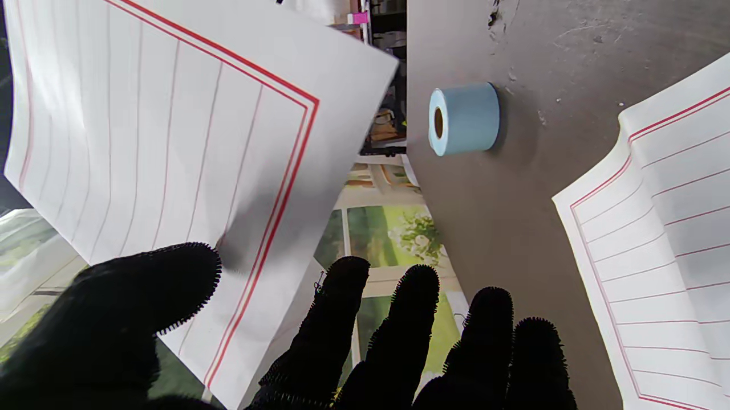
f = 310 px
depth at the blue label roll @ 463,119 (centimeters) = 37.0
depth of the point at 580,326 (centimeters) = 26.3
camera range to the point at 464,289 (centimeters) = 56.1
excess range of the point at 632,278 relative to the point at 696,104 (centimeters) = 5.0
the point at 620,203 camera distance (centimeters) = 20.9
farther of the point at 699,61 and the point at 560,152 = point at 560,152
